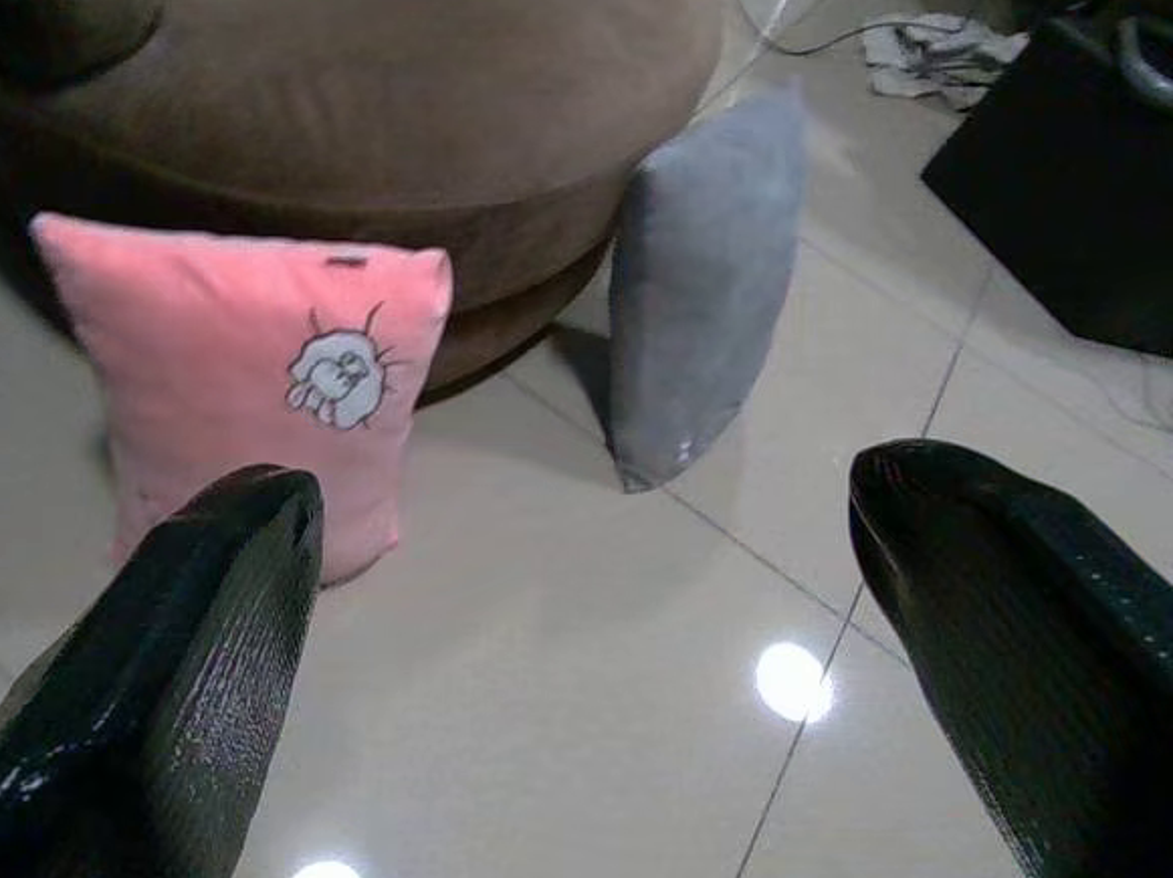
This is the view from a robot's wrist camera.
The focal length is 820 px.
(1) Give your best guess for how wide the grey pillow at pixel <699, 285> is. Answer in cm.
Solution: about 17.3 centimeters
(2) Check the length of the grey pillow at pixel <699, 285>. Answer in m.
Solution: about 0.378 meters
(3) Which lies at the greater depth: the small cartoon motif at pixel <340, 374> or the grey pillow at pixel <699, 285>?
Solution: the grey pillow
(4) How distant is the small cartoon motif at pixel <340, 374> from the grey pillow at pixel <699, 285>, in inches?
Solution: about 14.0 inches
